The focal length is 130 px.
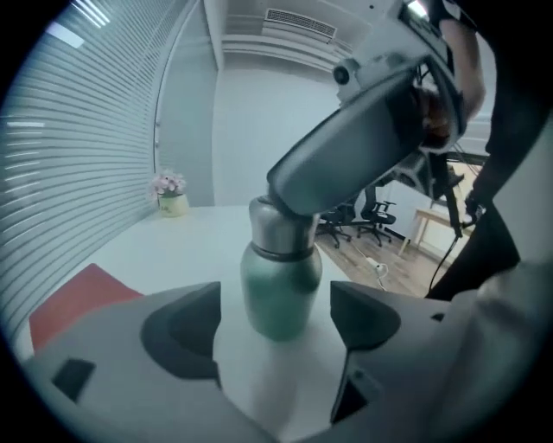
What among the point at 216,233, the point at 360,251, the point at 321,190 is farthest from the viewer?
the point at 360,251

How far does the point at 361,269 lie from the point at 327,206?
1.705 metres

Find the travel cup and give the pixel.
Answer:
(280, 290)

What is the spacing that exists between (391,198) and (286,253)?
10.243 ft

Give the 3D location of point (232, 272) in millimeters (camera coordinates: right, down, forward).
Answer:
(-77, 90, 211)

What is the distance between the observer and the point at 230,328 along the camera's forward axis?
119mm

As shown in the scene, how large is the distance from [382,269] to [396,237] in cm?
147.1

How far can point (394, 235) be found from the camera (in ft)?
7.078

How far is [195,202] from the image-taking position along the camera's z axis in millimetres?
1050

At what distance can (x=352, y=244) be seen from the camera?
187.4cm

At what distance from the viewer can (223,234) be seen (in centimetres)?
34.2

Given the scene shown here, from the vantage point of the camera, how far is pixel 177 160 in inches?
27.40

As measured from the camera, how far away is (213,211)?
53.1 cm

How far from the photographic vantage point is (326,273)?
0.210 meters

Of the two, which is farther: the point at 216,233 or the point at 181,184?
the point at 181,184

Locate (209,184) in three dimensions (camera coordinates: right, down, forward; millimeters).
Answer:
(-797, -418, 1407)

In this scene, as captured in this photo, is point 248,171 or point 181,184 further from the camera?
point 248,171

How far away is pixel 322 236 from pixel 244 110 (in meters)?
2.244
